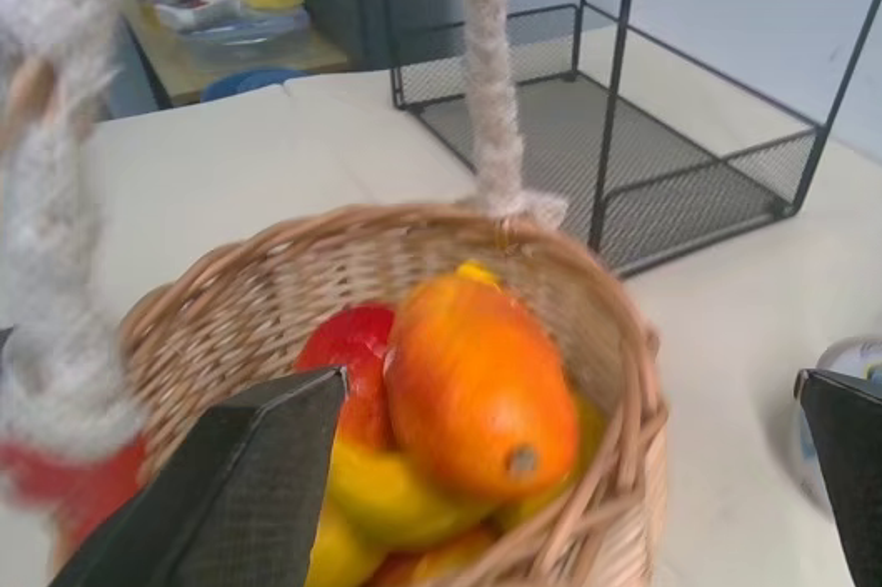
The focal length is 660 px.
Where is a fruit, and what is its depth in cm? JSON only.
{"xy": [479, 399], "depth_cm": 18.4}
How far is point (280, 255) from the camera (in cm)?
27.0
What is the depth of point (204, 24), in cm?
103.2
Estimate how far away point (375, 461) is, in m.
0.199
